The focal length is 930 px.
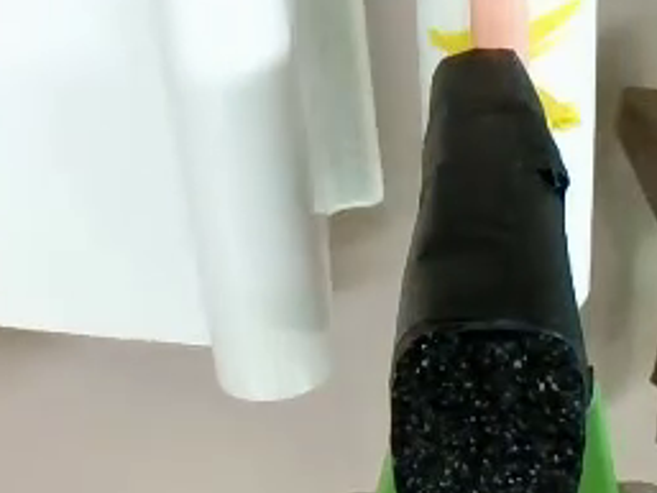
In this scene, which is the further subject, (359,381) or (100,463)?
(359,381)

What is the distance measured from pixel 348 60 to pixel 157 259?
0.316 ft

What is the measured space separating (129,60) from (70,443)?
0.444 ft

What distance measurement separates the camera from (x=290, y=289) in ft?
0.619

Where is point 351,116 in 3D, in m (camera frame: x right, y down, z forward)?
(0.007, -0.039, 0.276)

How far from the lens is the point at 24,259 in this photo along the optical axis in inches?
8.84

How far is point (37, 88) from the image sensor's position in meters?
0.203

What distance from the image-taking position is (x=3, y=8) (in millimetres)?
199

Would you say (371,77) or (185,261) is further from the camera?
(371,77)

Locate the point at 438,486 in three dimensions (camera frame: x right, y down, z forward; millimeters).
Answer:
(11, 25, 94)

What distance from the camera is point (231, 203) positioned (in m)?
0.180

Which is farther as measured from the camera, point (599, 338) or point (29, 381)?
point (599, 338)

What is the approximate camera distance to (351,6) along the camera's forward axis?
26.8 cm

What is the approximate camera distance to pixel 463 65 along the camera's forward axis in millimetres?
164

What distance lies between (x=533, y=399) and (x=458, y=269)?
17 mm

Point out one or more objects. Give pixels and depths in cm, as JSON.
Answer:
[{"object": "stand", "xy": [123, 128], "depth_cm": 19.8}, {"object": "roller", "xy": [507, 90], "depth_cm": 14.6}]

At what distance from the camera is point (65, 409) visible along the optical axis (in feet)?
0.889

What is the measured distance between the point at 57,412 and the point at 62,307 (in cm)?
5.7
